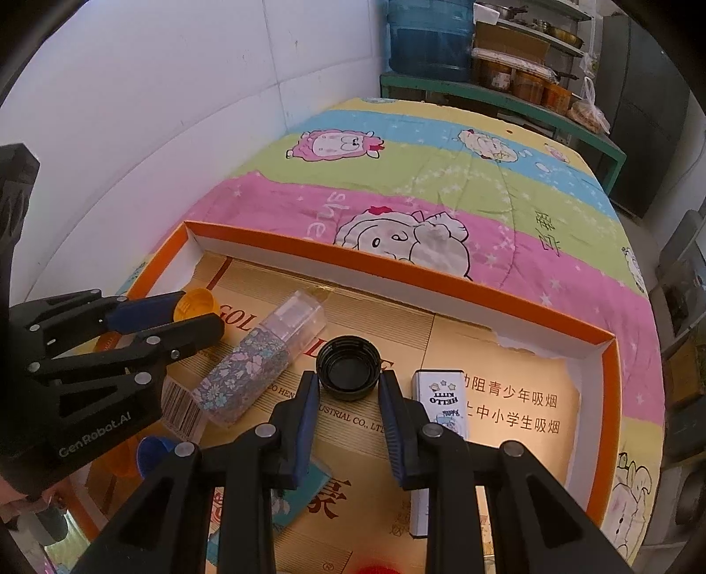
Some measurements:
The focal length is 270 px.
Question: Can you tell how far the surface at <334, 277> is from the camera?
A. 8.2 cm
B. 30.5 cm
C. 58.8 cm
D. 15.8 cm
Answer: D

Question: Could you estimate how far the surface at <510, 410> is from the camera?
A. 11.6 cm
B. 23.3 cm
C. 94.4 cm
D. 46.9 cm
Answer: A

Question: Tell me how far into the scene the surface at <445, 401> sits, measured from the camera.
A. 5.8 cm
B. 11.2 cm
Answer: B

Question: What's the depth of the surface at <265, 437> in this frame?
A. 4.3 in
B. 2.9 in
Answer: B

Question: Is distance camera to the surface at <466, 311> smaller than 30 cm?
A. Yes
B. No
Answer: A

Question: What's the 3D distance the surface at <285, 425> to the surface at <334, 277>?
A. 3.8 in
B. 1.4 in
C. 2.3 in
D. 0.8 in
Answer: A

